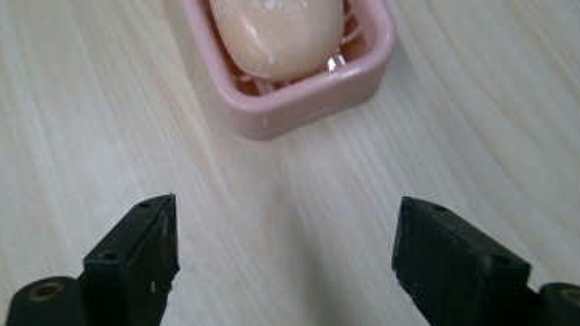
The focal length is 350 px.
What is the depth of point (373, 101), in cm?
17.9
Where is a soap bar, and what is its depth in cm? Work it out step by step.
Position in the image: (282, 34)
Opposite edges: (222, 40), (339, 40)
Size in pixels = 339 - 222 = 117 px
Real size ~ 5.1 cm
Depth = focal length * real size / size in pixels = 350 * 5.1 / 117 = 15.3 cm
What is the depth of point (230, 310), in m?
0.167
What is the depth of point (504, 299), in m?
0.065
